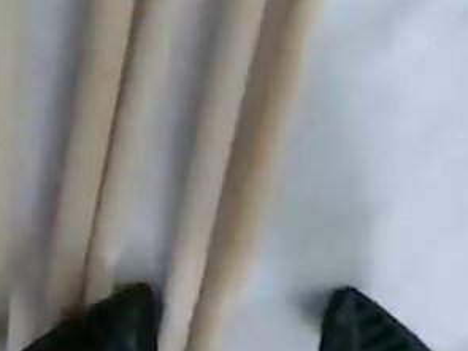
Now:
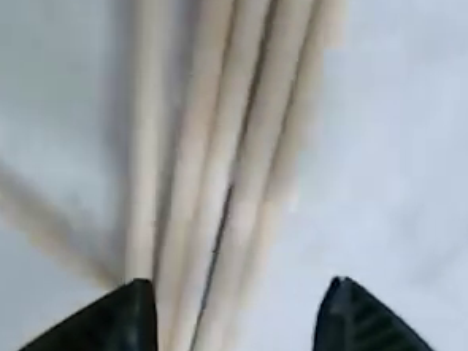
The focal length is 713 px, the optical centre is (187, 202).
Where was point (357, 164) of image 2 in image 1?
[238, 324]
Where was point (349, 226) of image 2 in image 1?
out of view
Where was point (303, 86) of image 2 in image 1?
[173, 241]
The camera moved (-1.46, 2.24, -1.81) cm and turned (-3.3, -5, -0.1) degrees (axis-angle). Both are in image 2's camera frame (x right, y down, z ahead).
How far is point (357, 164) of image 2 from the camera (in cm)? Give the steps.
Match in image 1: (238, 324)
Lens distortion: small
Without the rotation = (238, 324) rotated by (3.3, 5, 0.1) degrees = (300, 283)
Shift in y = 283 - 164 = 119 px
Pixels from centre = 283 - 202 = 81 px
Depth = (focal length × move down - pixels from centre × move ahead) / shift = (713 × 2.24 - 81 × (-1.81)) / 119 = (1597.12 - (-146.61)) / 119 = 1743.73 / 119 = 14.7 cm
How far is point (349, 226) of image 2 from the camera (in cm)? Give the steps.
Match in image 1: out of view, so can't triangulate
Estimated depth ≈ 15.2 cm
